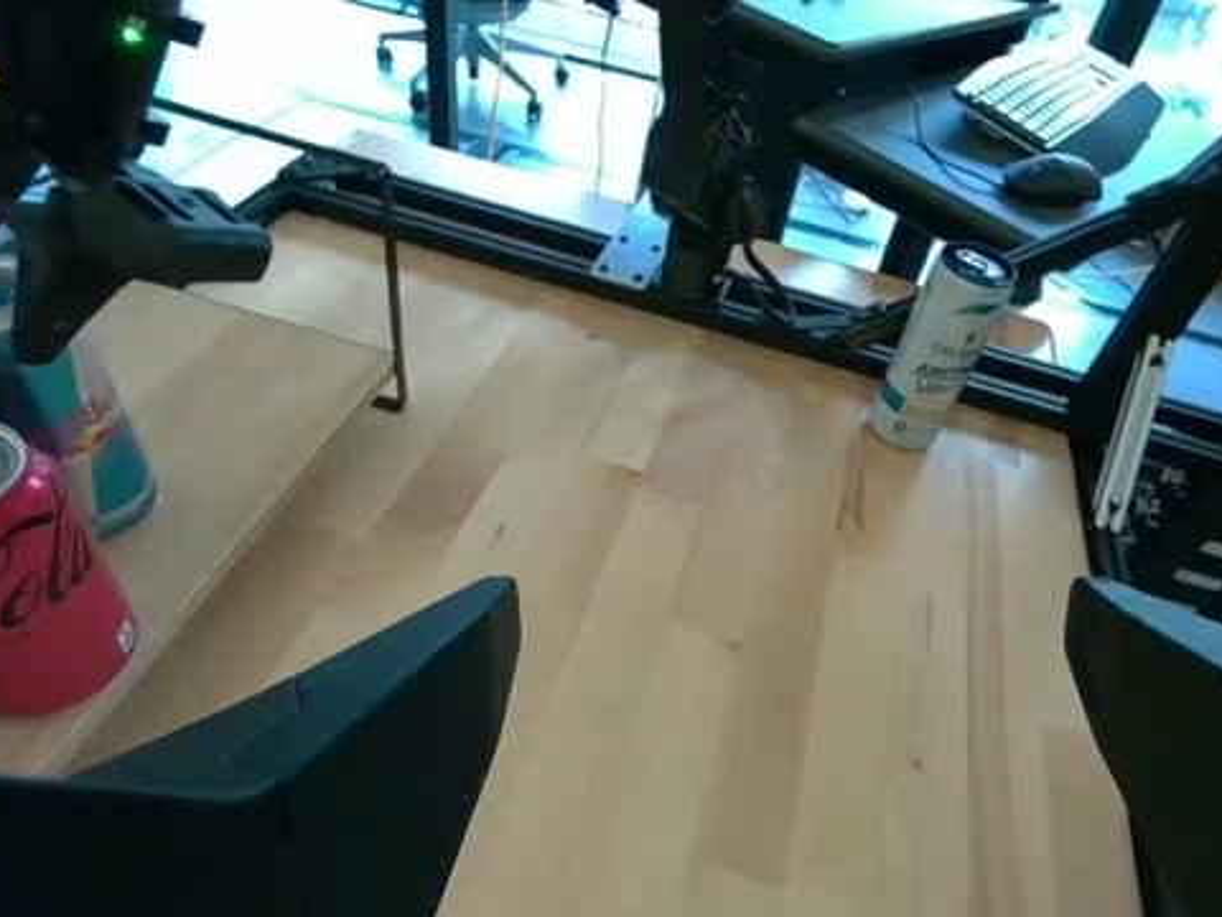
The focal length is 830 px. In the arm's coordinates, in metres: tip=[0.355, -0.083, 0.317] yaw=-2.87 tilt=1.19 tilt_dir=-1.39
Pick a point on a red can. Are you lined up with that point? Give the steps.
Red can: at (8, 607)
Where the gripper would land, going straight down: below the picture
Offset right in the picture: about -0.227 m
Offset up in the picture: about 0.117 m
Picture right, in the arm's axes = (cos(yaw), sin(yaw)) = (cos(-2.87), sin(-2.87)) = (-0.963, -0.268)
Picture up, in the arm's axes = (-sin(yaw), cos(yaw)) = (0.268, -0.963)
Move = offset right * picture right + offset up * picture up = -0.227 * (-0.963, -0.268) + 0.117 * (0.268, -0.963) = (0.250, -0.052) m
Goal = tip + move = (0.355, -0.083) + (0.250, -0.052) = (0.605, -0.135) m
Length of the move = sqrt(0.250^2 + (-0.052)^2) = 0.255 m
Lined up (within 0.02 m)? 0.255 >= 0.02, so no
